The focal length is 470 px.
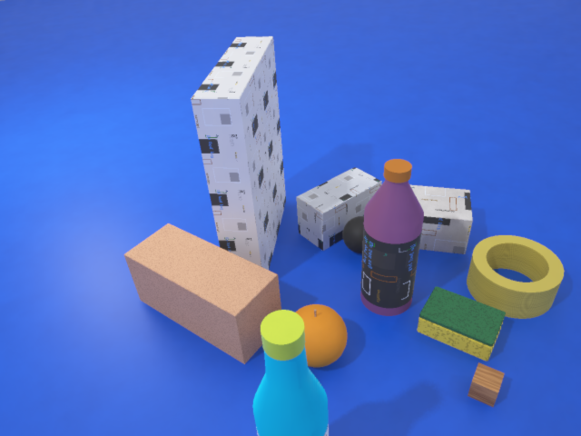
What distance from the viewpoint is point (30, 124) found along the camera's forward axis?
1.17m

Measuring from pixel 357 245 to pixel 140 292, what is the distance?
1.030 feet

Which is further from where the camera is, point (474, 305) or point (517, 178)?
point (517, 178)

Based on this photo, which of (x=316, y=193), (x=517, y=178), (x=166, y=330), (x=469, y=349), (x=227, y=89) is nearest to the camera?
(x=227, y=89)

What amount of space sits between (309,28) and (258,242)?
1.29 meters

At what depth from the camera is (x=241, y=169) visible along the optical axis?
1.813 feet

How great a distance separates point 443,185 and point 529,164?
185mm

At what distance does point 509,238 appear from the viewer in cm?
65.4

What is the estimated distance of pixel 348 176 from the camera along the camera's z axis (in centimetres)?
75.9

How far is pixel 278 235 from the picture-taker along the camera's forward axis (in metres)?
0.77

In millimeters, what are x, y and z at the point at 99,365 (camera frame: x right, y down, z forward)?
(-237, 183, 583)

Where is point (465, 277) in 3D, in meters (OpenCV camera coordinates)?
(0.247, 0.084, 0.666)

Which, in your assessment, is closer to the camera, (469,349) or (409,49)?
(469,349)

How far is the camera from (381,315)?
0.62m

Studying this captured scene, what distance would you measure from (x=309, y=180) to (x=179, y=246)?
34.5 cm

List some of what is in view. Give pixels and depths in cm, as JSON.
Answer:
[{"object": "block", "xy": [486, 384], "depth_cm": 50.1}, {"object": "box", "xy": [205, 289], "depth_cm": 55.4}]

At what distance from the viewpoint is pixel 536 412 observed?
0.50 metres

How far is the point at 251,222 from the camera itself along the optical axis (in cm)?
60.0
